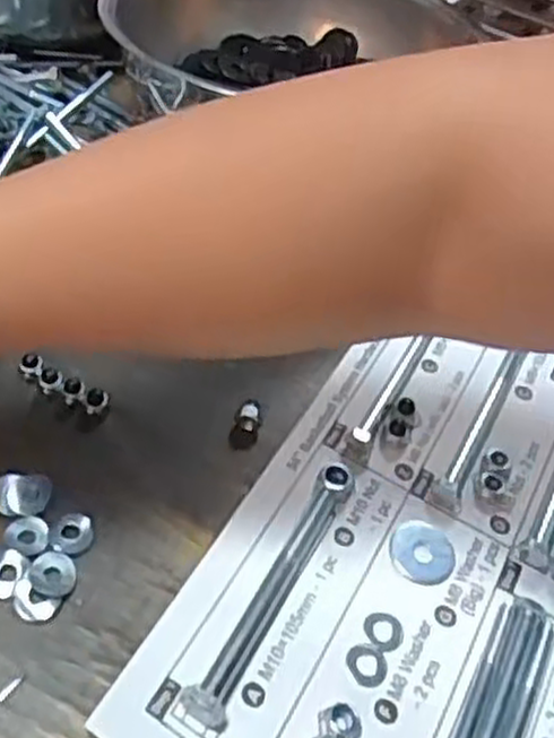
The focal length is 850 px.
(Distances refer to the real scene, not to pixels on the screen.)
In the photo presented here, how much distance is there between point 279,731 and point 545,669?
112 millimetres

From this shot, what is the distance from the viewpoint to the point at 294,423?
43.5 cm

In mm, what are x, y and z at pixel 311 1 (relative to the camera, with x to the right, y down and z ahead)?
(26, -277, 607)

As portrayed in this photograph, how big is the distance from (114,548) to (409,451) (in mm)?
148

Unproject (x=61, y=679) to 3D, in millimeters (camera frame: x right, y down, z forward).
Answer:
(-86, 121, 353)

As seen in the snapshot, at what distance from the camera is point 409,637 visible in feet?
1.231

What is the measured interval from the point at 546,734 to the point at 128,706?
0.162m

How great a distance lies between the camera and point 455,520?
41.1 cm

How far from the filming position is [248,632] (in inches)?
14.28

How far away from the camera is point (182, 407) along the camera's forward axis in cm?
43.2

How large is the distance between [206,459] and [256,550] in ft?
0.185

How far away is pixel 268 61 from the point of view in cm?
61.7

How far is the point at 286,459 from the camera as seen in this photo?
421mm

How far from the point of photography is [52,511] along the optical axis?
391 millimetres

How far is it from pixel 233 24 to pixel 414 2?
0.134m

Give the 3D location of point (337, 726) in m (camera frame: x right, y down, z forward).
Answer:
(0.021, 0.132, 0.344)

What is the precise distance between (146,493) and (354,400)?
0.115m

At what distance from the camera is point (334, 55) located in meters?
0.607
